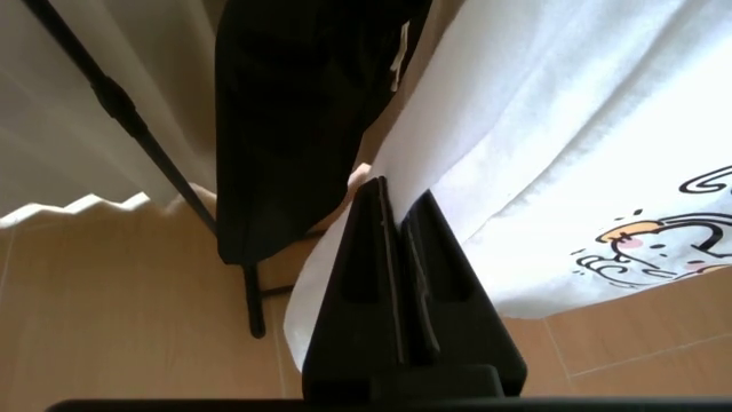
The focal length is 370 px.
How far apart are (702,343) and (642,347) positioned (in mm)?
186

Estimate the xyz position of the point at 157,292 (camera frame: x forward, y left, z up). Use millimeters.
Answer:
(1197, 665, -277)

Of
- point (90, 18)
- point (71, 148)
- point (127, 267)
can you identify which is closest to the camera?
point (90, 18)

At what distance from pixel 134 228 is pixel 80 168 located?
299 millimetres

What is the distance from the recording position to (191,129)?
3.146ft

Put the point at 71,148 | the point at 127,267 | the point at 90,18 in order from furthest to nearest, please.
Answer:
1. the point at 127,267
2. the point at 71,148
3. the point at 90,18

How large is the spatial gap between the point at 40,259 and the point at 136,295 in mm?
371

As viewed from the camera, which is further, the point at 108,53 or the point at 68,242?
the point at 68,242

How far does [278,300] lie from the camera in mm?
1189

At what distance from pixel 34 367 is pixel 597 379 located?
1622mm

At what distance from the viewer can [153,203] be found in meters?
1.338

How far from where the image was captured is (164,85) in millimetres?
813

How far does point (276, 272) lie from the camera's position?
4.041 feet

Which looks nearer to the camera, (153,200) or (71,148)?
(71,148)

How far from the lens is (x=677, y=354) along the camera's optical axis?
1.108m

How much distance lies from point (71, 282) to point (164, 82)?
32.62 inches

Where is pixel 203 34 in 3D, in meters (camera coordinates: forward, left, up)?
(0.712, 0.308, 0.329)

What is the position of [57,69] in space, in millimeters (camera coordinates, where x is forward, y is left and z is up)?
(736, 607, 273)

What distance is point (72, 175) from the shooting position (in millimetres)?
1099

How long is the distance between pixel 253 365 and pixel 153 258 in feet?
1.680

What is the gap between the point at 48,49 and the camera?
69.6 centimetres

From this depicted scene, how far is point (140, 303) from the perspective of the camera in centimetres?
117.6
